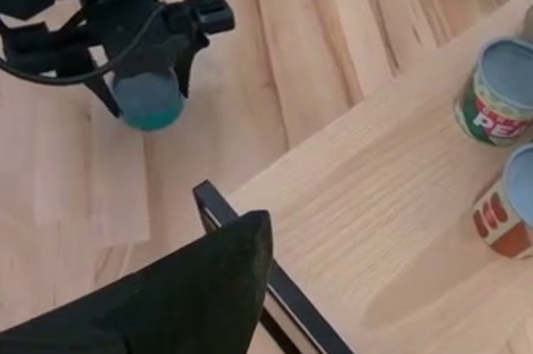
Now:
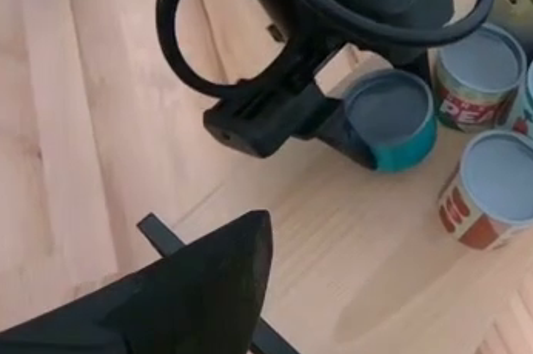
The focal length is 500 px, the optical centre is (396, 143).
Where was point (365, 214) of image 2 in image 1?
[403, 210]
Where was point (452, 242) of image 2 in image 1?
[483, 247]
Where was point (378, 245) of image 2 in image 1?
[412, 240]
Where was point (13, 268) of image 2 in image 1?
[52, 223]
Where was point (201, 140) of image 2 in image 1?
[241, 124]
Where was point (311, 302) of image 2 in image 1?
[345, 286]
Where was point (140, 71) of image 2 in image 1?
hidden
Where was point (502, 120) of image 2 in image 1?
out of view
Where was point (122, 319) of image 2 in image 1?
on the gripper
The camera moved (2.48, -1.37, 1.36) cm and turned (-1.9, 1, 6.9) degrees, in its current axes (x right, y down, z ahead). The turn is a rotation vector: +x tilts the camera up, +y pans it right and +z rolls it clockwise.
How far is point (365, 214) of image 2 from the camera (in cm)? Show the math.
Same point in image 1: (403, 210)
Lens distortion: small
Without the rotation = (403, 210) rotated by (1.9, -1, -6.9) degrees = (401, 192)
Shift in x = 401 - 365 = 36 px
Pixels from centre = 401 - 396 = 5 px
Depth = (focal length * move right - pixels from centre * move ahead) / shift = (500 * 2.48 - 5 * 1.36) / 36 = (1240 - 6.8) / 36 = 1233.2 / 36 = 34.3 cm
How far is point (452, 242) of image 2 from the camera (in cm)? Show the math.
Same point in image 1: (483, 247)
Lens distortion: small
Without the rotation = (483, 247) rotated by (1.9, -1, -6.9) degrees = (484, 219)
Shift in x = 484 - 452 = 32 px
Pixels from centre = 484 - 396 = 88 px
Depth = (focal length * move right - pixels from centre * move ahead) / shift = (500 * 2.48 - 88 * 1.36) / 32 = (1240 - 119.68) / 32 = 1120.32 / 32 = 35.0 cm
